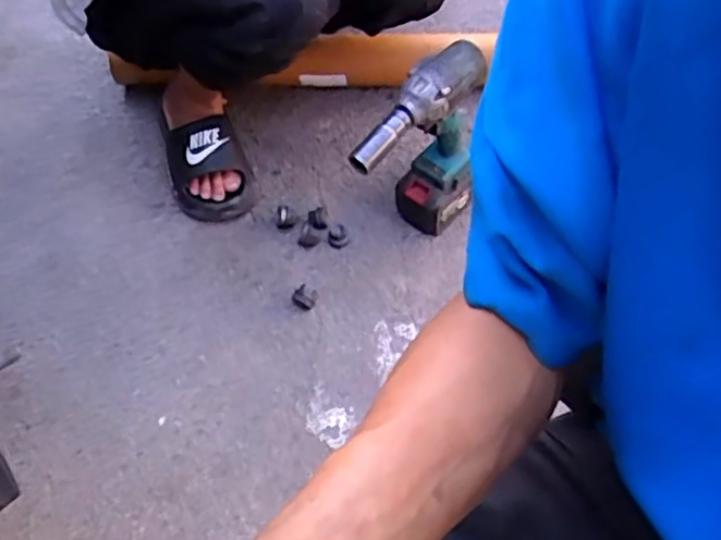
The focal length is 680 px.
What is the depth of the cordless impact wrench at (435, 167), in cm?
86.5
